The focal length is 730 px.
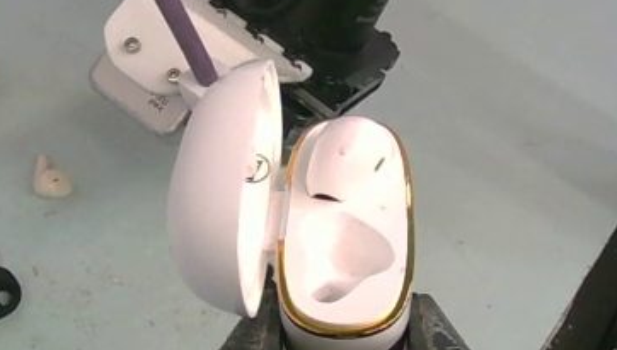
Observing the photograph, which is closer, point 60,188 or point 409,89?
point 60,188

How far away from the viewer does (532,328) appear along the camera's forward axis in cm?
39.5

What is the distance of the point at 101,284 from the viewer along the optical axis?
0.366 meters

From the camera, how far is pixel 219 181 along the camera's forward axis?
0.369ft

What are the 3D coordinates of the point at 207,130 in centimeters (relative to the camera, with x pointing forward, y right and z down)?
(11.9, -1.6, -0.7)

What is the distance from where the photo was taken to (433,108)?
51.4cm

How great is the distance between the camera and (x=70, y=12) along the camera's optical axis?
1.667 feet

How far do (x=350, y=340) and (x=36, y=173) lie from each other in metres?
0.326

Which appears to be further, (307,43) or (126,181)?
(126,181)

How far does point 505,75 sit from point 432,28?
71 mm

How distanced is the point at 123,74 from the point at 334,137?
169 millimetres

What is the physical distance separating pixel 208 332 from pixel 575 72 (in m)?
0.382

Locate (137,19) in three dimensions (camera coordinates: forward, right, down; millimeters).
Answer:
(280, -63, -57)

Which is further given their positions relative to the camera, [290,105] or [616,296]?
[616,296]

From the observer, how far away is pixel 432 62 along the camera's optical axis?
1.811ft

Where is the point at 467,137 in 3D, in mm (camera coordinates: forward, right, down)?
(499, 110, -25)

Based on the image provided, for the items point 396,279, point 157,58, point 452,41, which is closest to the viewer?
point 396,279

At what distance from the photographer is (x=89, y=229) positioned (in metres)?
0.388

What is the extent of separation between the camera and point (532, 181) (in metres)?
0.480

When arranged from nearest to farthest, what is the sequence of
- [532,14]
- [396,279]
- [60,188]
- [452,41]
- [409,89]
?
[396,279] → [60,188] → [409,89] → [452,41] → [532,14]

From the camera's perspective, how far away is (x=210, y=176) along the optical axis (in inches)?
4.45

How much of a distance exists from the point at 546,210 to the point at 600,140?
10.1 centimetres

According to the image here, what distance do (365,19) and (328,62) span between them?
25 millimetres
